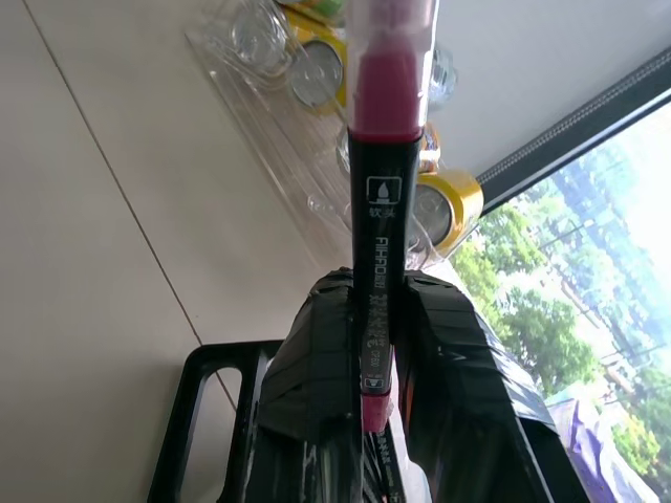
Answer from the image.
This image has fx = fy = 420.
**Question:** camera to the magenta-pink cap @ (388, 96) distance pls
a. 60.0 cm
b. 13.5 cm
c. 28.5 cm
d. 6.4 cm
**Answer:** d.

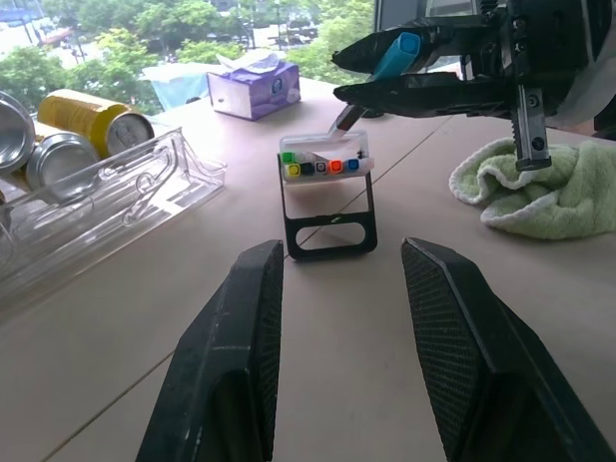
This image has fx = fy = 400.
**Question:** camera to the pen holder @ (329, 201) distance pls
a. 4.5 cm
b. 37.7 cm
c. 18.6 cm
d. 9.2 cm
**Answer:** b.

